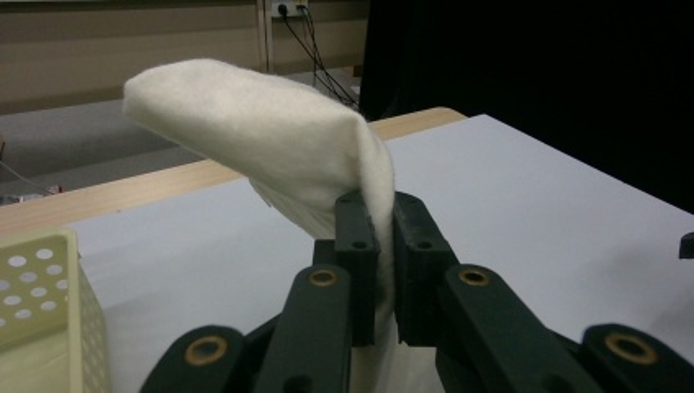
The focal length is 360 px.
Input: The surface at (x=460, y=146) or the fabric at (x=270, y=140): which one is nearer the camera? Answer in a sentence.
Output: Comparing the surface at (x=460, y=146) and the fabric at (x=270, y=140), the smaller distance from the camera belongs to the fabric at (x=270, y=140).
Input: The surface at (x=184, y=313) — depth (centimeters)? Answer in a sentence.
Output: The surface at (x=184, y=313) is at a depth of 29.3 centimeters.
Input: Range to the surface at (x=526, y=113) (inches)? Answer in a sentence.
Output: The z-distance from the camera to the surface at (x=526, y=113) is 41.6 inches.
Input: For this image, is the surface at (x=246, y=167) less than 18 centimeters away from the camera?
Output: yep
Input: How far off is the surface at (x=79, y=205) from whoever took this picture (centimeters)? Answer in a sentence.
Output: The range from the camera to the surface at (x=79, y=205) is 42.1 centimeters.
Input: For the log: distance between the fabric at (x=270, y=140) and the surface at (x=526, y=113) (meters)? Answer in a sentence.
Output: From the fabric at (x=270, y=140) to the surface at (x=526, y=113) it is 1.125 meters.
